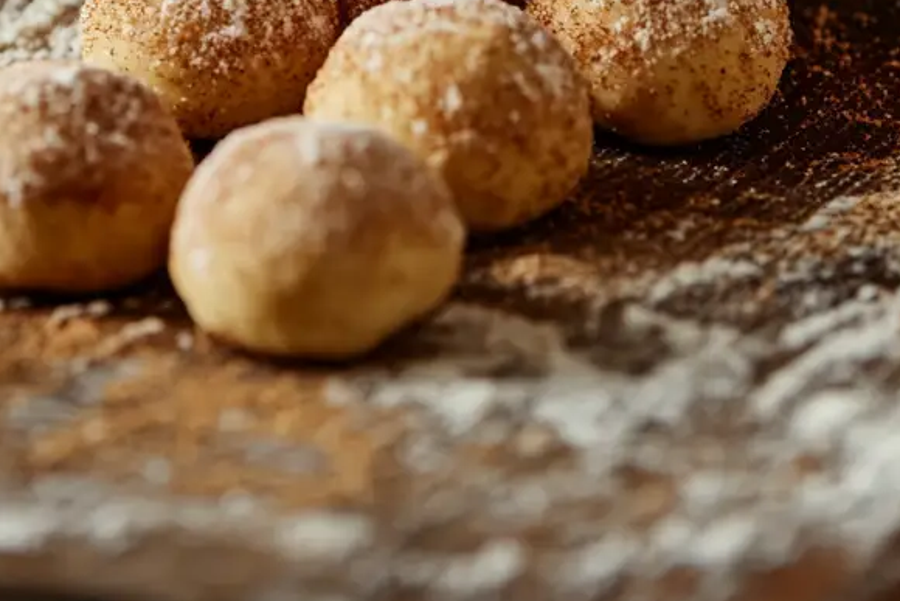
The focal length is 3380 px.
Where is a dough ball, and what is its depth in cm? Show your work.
Location: (315, 239)
Opposite edges: (173, 246), (461, 233)
Size in the image = sqrt((461 - 173)**2 + (246 - 233)**2) = 288 px
Physical size ~ 4.4 cm
Depth = focal length * physical size / size in the image = 3380 * 4.4 / 288 = 51.6 cm
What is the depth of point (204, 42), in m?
0.565
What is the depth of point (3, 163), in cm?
52.8
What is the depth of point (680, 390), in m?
0.512
